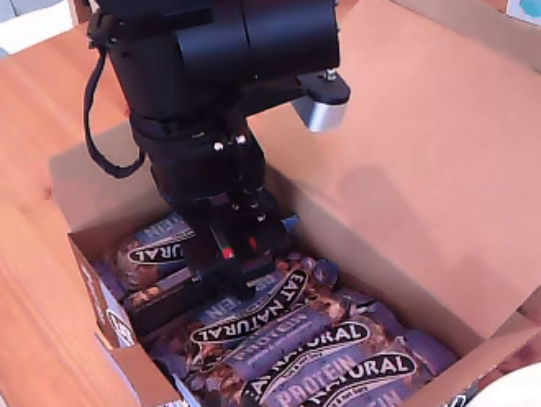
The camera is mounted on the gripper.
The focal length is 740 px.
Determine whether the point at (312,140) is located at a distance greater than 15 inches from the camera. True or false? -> true
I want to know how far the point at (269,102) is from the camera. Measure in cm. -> 40.5 centimeters
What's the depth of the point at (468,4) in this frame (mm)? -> 476 millimeters
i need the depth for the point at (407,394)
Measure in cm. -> 40.0 centimeters
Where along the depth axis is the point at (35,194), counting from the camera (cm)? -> 65.0 centimeters
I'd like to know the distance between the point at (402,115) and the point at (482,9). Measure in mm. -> 76 millimeters
